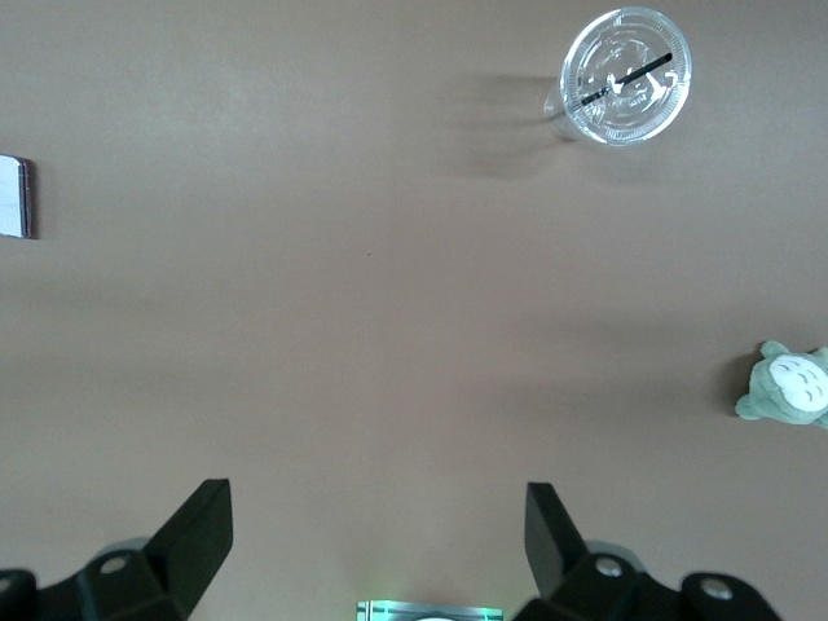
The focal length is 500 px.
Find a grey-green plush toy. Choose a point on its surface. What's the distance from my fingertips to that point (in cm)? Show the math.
Where the fingertips would meet: at (384, 494), depth ≈ 16.4 cm
Grey-green plush toy: at (789, 382), depth ≈ 52.6 cm
Ahead = object depth − fingertip depth = 52.6 − 16.4 = 36.2 cm
Right of the fingertips ≈ 40.6 cm
Down from the fingertips ≈ 1.4 cm
Distance = √(ahead² + right² + down²) = √(36.2² + 40.6² + 1.4²) = 54.4 cm
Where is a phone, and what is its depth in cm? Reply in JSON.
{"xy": [16, 194], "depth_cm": 53.0}
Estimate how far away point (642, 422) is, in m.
0.599
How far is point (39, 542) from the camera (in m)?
0.658
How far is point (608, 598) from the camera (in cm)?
9.5
